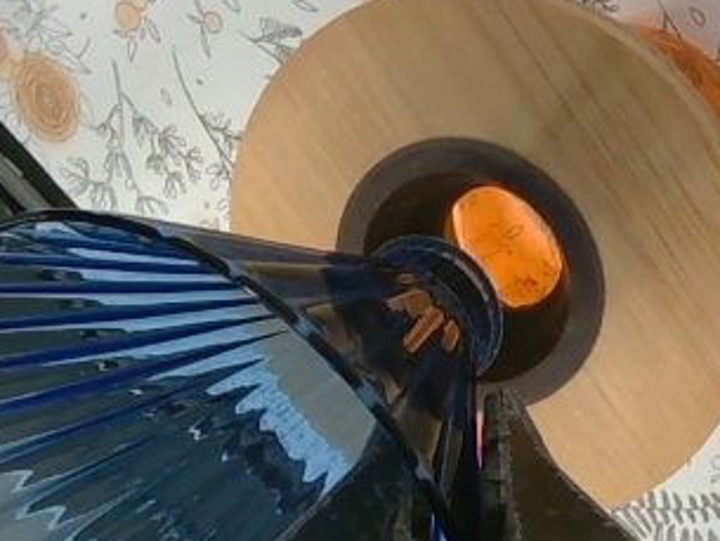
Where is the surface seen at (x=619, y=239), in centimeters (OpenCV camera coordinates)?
(5.0, -0.6, 17.5)

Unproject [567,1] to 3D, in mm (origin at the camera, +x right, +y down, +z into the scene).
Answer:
(39, -50, 171)

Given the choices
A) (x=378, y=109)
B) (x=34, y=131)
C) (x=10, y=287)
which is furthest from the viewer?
(x=34, y=131)

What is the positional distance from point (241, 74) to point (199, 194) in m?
0.06

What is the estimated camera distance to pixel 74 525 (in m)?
0.16

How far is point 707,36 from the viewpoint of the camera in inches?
11.27

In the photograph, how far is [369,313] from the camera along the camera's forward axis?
131mm

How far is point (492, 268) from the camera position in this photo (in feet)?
0.69

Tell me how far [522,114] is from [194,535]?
0.10m

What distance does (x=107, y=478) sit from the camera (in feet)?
0.53

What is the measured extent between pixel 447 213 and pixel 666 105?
0.06m

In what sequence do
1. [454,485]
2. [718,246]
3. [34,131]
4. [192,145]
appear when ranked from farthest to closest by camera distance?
1. [34,131]
2. [192,145]
3. [718,246]
4. [454,485]

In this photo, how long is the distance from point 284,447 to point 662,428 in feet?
0.25

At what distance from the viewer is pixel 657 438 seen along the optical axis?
185mm

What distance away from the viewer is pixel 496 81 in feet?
0.58

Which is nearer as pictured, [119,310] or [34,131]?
[119,310]

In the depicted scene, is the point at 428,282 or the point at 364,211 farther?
the point at 364,211

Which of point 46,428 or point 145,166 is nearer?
point 46,428

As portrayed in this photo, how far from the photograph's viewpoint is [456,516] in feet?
0.31

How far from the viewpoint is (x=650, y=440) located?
0.19m

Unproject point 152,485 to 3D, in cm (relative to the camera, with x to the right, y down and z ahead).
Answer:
(-3.6, 3.7, 16.5)

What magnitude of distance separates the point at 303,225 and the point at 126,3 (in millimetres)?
226

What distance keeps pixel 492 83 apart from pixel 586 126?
0.066ft
